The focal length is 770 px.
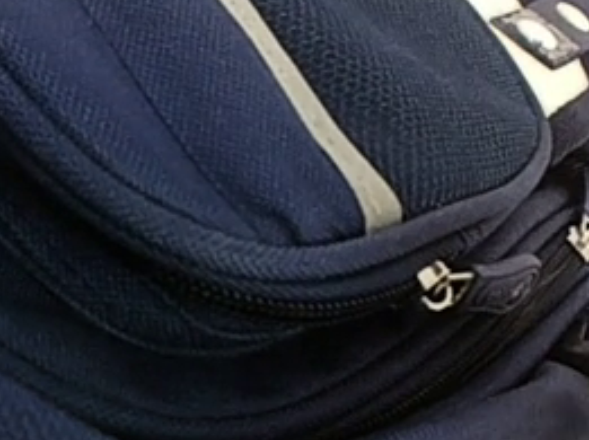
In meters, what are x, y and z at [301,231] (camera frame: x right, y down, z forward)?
(0.001, 0.002, 0.110)

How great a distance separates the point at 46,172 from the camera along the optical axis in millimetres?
90

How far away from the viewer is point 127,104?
0.331ft

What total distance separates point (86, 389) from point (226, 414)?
0.023 m

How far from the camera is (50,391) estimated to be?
0.091 meters

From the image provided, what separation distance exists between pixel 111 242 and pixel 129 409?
0.073ft

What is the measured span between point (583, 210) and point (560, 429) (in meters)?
0.067

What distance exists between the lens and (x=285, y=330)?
0.370 ft

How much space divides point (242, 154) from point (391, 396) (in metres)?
0.049

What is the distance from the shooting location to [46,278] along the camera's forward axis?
0.309 ft

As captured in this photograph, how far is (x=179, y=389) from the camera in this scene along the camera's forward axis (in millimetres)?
104

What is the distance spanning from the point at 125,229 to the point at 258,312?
2.3 centimetres

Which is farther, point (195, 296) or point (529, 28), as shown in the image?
point (529, 28)

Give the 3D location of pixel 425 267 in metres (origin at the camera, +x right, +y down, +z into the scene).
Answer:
(0.022, 0.008, 0.129)

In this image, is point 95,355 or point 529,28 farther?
point 529,28

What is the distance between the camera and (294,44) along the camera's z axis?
0.128 metres

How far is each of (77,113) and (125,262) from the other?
20 millimetres

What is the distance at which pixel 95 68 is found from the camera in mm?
100

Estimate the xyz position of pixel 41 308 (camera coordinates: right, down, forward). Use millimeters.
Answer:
(-32, 11, 94)

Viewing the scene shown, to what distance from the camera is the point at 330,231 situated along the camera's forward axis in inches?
4.45
